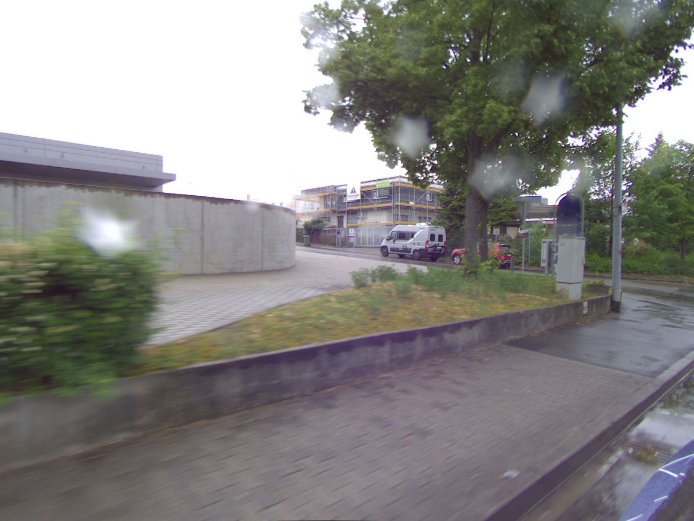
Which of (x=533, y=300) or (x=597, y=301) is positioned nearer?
(x=533, y=300)

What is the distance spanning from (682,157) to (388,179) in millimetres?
26090

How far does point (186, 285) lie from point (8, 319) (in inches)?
274

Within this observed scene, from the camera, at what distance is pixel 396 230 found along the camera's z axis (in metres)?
33.1

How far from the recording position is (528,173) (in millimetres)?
12751

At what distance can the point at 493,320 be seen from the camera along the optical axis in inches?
251

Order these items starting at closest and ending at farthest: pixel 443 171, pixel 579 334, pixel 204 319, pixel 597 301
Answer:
pixel 204 319, pixel 579 334, pixel 597 301, pixel 443 171

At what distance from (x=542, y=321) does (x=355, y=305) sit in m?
3.65

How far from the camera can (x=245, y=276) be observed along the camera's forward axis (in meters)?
12.6

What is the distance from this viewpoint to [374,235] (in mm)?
49994

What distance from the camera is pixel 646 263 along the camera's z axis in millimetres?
27399

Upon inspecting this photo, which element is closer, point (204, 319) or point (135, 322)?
point (135, 322)

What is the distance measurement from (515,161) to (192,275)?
9.65 m

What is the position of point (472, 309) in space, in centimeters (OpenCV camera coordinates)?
(193, 72, 674)

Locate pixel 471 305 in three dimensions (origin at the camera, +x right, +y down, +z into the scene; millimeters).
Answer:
(1967, 679, 6957)

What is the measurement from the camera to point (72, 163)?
28415mm

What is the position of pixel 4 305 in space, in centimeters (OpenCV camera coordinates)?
(-204, 26, 247)

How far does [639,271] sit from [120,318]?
30.0 m

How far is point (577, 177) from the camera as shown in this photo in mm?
29209

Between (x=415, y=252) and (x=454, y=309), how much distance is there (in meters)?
25.3

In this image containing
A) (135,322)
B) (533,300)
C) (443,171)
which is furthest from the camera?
(443,171)

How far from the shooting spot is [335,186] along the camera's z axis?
182 feet

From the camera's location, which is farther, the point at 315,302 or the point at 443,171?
the point at 443,171
